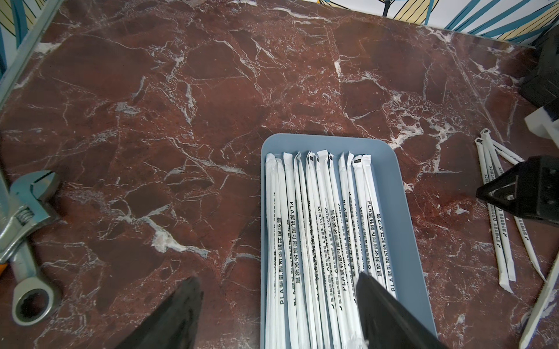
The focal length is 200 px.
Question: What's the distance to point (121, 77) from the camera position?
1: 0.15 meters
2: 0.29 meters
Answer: 2

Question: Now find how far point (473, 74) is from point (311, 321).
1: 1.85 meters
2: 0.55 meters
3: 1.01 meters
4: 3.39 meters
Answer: 2

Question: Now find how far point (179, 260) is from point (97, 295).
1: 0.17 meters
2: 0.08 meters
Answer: 2

